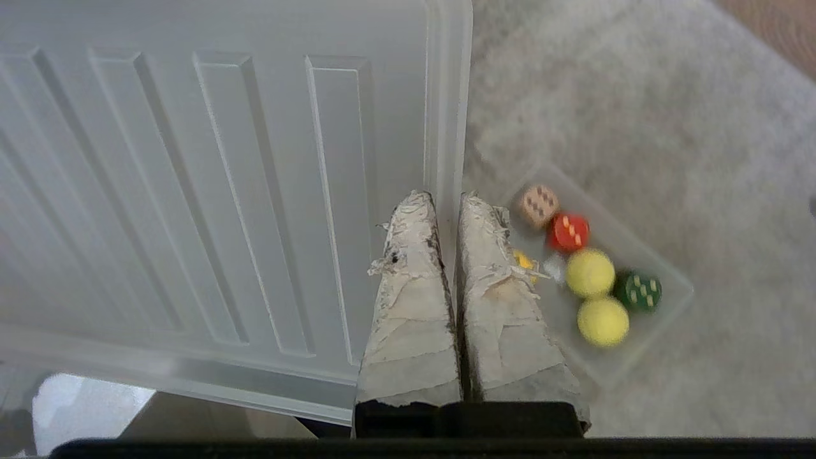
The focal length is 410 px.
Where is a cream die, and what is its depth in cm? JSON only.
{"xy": [539, 206], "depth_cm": 57.5}
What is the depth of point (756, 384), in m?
0.55
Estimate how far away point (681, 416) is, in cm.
55.6
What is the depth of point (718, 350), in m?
0.57
